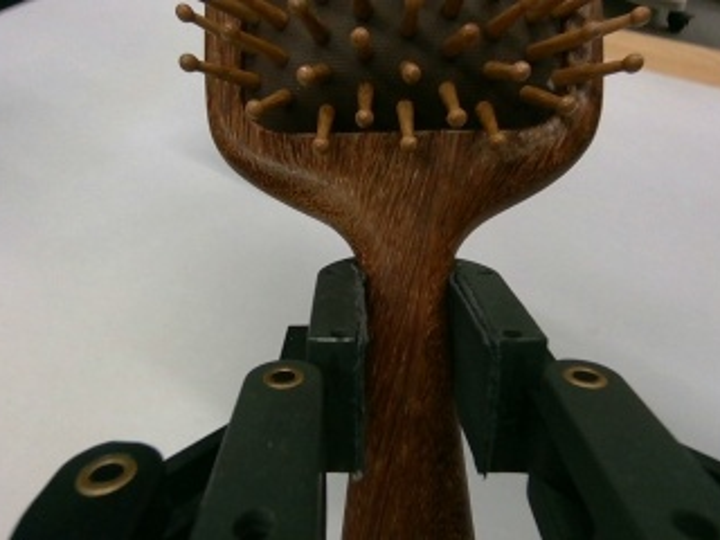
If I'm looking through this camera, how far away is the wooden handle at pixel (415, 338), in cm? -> 8.8
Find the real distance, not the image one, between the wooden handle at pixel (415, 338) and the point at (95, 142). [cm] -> 31.4
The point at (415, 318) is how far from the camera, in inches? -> 3.5
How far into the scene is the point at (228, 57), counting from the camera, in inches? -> 3.4
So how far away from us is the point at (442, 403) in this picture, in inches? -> 3.4
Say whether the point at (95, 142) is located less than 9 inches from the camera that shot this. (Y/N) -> N.
